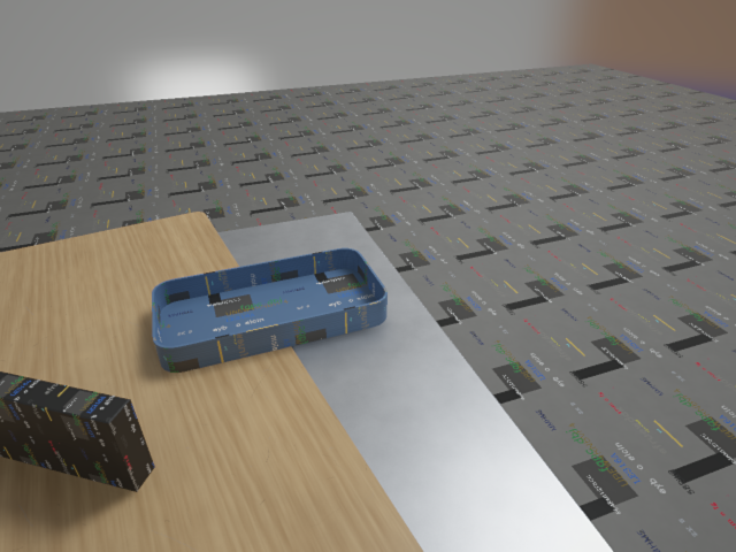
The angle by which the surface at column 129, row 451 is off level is 90°.
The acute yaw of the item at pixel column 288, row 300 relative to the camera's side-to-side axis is 21°.
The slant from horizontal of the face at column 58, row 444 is 90°.
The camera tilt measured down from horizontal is 33°.
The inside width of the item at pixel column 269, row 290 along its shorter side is 10.8 cm.
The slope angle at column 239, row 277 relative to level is 90°.
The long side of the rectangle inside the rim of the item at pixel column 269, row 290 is 21.4 cm.
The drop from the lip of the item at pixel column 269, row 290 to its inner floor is 2.6 cm.
